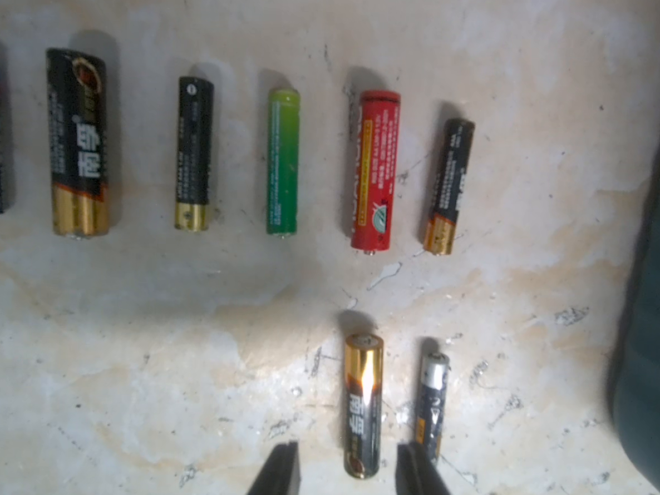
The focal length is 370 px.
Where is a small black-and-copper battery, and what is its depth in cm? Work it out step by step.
Position in the image: (365, 349)
Opposite edges: (363, 478), (364, 333)
Apparent span = sqrt((364 - 363)**2 + (478 - 333)**2) = 145 px
Physical span ~ 5.0 cm
Depth = focal length * physical span / apparent span = 370 * 5.0 / 145 = 12.8 cm
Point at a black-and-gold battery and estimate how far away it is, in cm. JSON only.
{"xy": [450, 179], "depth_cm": 12.6}
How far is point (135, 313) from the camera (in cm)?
12.8
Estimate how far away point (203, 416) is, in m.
0.137
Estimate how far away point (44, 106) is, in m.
0.113
